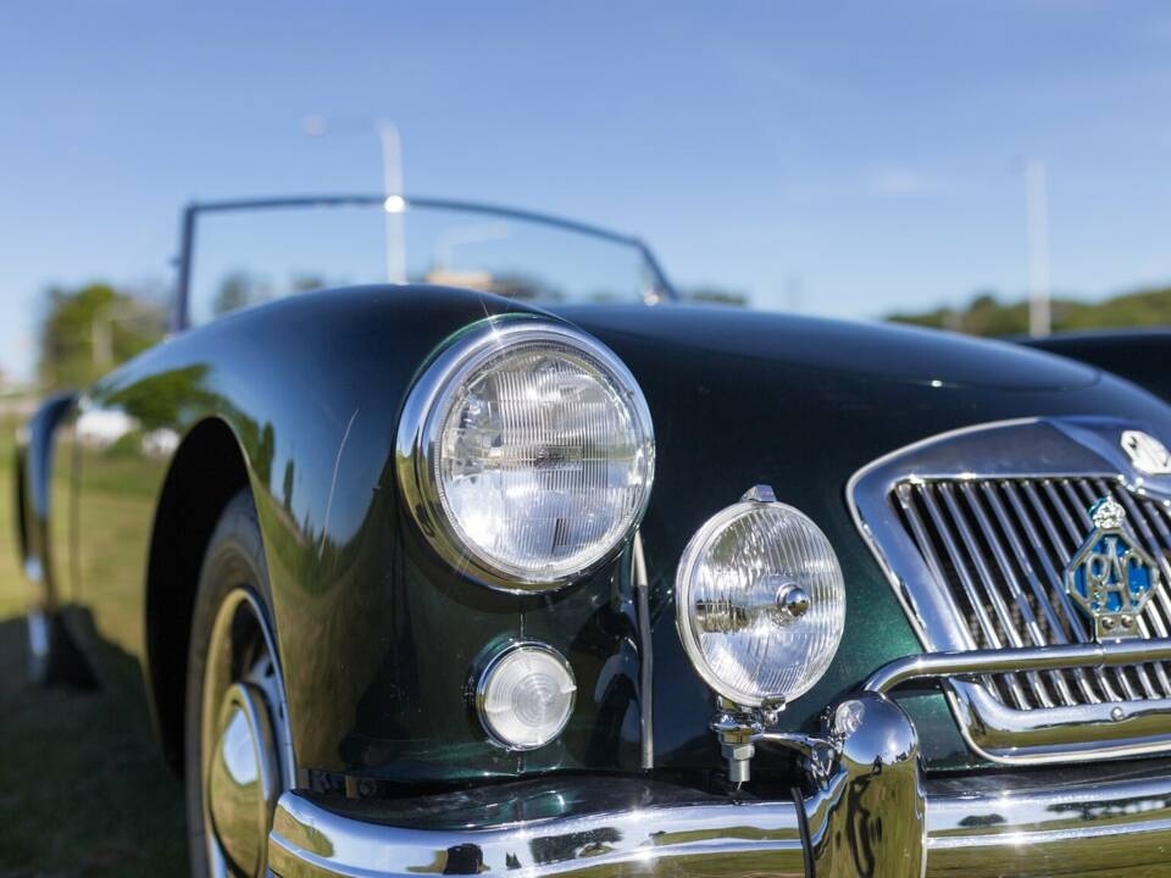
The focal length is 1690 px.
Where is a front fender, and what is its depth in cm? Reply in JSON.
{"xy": [368, 545], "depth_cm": 145.1}
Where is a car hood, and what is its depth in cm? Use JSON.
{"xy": [836, 345], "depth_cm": 187.1}
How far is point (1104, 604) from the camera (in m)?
1.57
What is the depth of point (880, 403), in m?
1.72
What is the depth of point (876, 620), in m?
1.55
